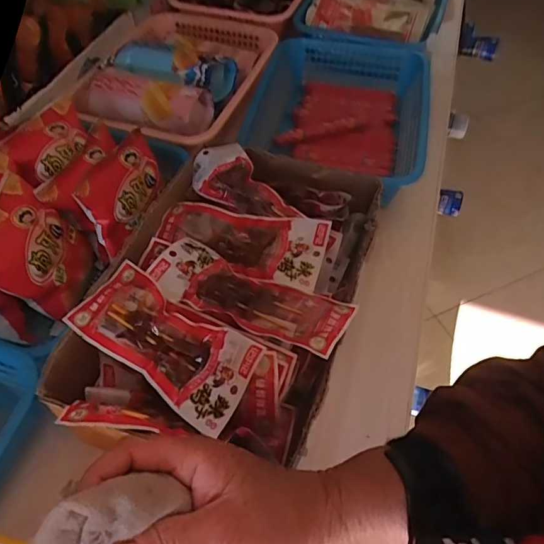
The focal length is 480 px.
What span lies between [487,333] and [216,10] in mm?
1185

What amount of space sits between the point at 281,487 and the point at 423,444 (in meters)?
0.105

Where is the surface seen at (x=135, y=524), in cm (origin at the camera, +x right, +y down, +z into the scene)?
(-6.9, 12.8, 24.1)

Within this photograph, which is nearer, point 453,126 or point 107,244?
point 107,244

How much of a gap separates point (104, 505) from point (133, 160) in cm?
39.7

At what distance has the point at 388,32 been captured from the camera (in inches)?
33.93

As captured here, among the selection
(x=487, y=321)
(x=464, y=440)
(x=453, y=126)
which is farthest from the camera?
(x=487, y=321)

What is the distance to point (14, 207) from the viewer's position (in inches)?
19.99

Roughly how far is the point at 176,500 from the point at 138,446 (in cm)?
3.6

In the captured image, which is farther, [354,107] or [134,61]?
[354,107]

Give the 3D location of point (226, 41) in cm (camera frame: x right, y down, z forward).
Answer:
(-8.2, -41.4, 85.1)

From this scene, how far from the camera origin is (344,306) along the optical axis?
458 millimetres

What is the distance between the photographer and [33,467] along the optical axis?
0.452 metres

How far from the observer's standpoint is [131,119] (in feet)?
2.190

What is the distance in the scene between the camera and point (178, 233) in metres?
0.537

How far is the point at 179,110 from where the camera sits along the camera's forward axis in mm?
641

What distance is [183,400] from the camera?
1.304 ft

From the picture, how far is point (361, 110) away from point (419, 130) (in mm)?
147

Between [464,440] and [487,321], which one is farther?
[487,321]

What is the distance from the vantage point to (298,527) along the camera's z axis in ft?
0.865

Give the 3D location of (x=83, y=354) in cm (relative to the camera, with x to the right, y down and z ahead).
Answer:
(-18.0, 7.8, 45.2)

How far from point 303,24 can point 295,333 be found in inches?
25.62

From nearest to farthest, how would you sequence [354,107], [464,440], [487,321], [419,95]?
[464,440] → [419,95] → [354,107] → [487,321]
